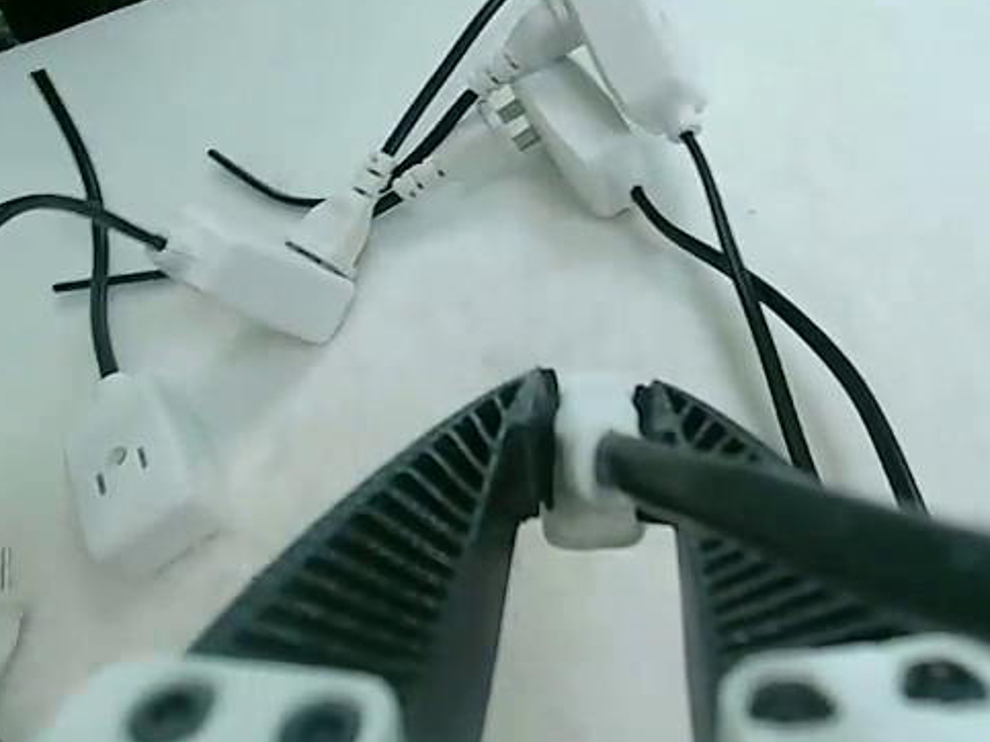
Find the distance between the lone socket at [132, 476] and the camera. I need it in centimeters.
23.4 centimeters
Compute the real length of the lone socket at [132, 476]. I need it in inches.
2.1 inches
